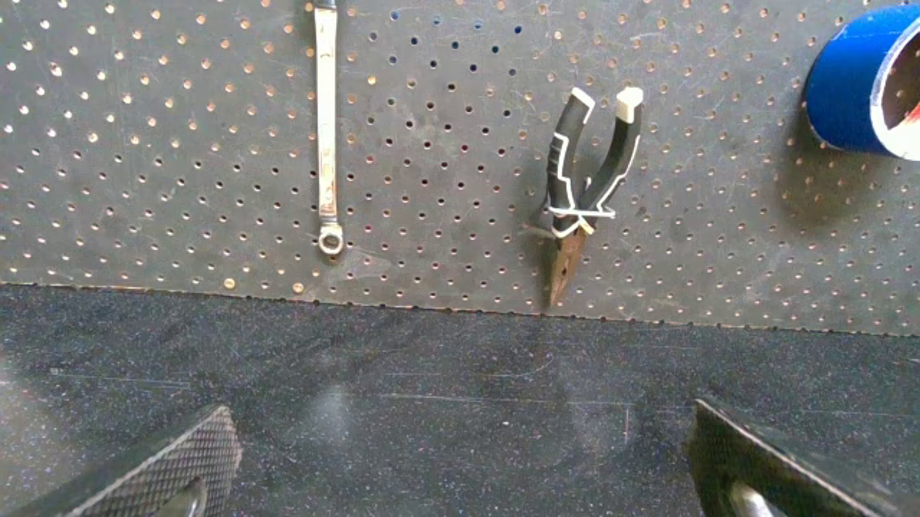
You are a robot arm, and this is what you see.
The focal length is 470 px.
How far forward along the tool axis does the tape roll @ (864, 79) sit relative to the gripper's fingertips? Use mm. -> 243 mm
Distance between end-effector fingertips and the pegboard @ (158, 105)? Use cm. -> 31.2 cm
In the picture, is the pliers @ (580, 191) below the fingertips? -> no
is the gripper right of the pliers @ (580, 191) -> no
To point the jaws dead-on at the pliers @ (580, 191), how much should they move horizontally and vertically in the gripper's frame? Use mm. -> right by 78 mm / down by 33 mm
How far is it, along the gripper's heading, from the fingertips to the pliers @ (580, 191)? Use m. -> 0.261 m
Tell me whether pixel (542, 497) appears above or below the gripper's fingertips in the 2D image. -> below
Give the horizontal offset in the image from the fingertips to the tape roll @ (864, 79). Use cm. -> right by 23.4 cm
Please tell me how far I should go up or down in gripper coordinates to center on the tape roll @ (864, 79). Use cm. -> up by 4.7 cm
